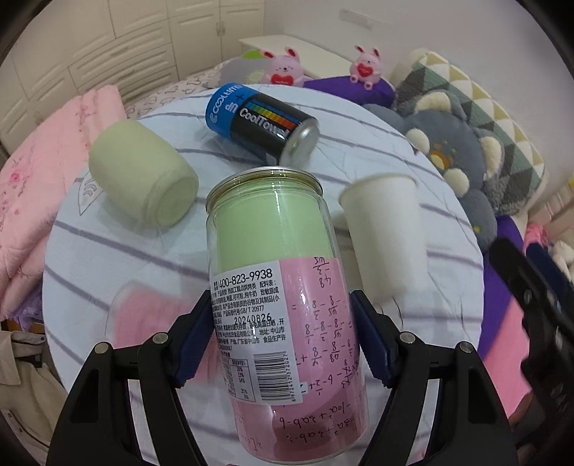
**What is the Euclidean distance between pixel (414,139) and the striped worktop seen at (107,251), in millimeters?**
775 mm

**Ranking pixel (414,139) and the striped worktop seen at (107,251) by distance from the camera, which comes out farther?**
pixel (414,139)

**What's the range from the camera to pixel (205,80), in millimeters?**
1031 mm

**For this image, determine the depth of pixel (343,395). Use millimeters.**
65 mm

